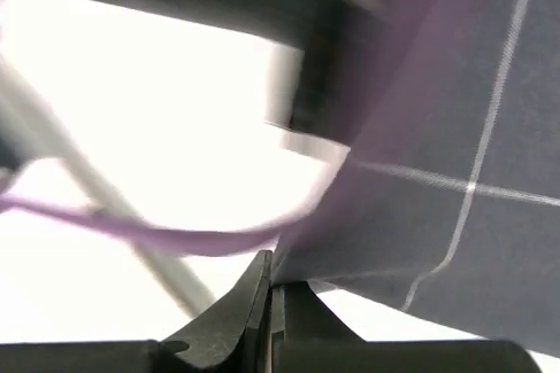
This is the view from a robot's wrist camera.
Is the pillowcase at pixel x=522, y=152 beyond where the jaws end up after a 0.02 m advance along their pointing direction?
yes
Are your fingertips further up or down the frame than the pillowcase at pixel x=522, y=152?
down
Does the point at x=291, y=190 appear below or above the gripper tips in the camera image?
above
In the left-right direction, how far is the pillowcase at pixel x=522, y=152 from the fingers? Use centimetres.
right: 9.0 cm
